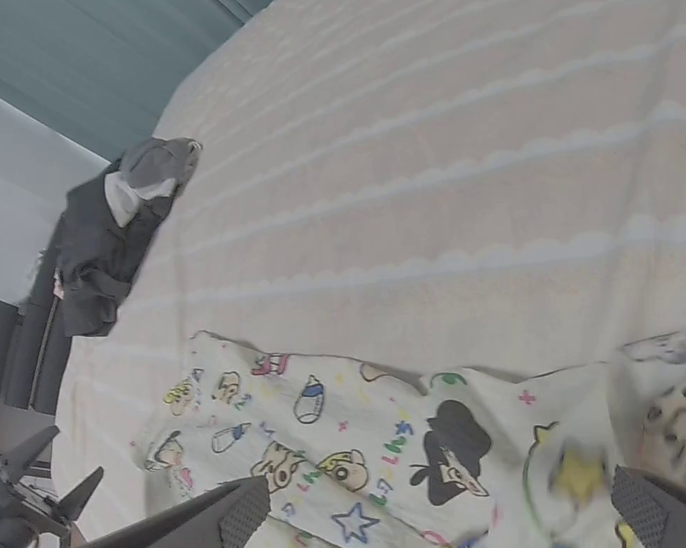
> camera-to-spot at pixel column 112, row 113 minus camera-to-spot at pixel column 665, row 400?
Roughly 1.868 metres farther from the camera.
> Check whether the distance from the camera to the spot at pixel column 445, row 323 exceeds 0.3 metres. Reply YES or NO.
NO.
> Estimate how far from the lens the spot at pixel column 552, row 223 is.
That's 0.189 metres.
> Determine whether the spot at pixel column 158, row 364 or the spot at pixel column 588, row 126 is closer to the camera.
The spot at pixel column 588, row 126, I think.
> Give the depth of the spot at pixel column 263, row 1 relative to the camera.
Roughly 1.288 metres.
